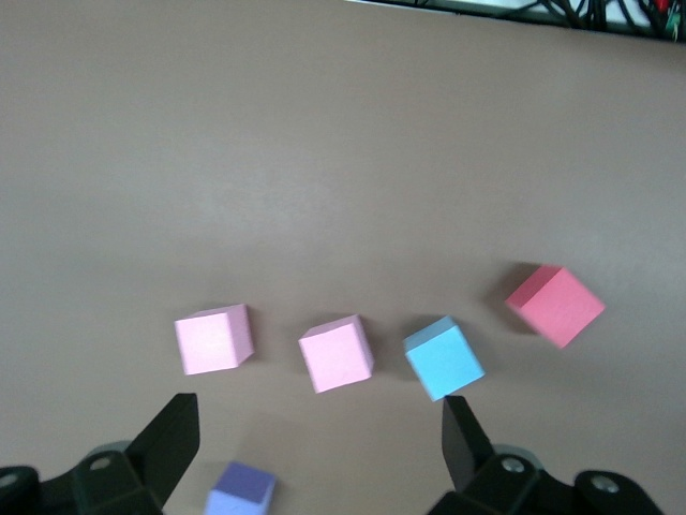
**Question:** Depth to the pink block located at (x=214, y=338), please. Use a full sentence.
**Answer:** The camera sees the pink block located at (x=214, y=338) at a depth of 46.0 centimeters.

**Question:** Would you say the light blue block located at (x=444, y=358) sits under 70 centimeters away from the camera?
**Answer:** Yes.

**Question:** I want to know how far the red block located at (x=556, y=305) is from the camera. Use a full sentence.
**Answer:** The camera sees the red block located at (x=556, y=305) at a depth of 41.9 centimeters.

